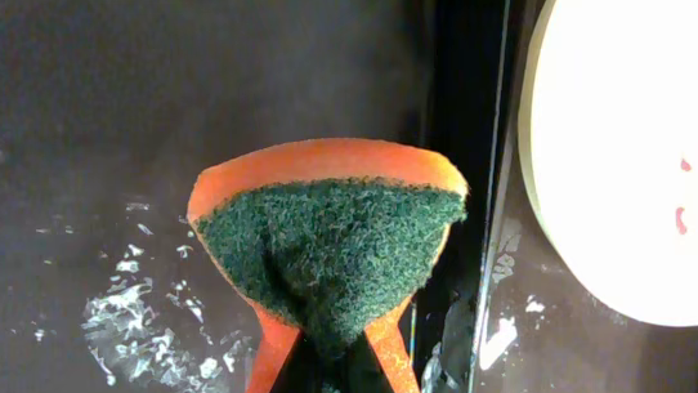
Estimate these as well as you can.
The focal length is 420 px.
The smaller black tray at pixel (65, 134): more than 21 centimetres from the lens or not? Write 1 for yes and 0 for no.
0
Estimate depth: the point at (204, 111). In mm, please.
133 millimetres.
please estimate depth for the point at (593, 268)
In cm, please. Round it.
17 centimetres.
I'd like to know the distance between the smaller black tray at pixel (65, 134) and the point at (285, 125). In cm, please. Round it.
7 centimetres.
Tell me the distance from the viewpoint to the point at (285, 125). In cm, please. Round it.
14 centimetres.
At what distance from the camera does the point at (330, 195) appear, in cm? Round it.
8 centimetres.
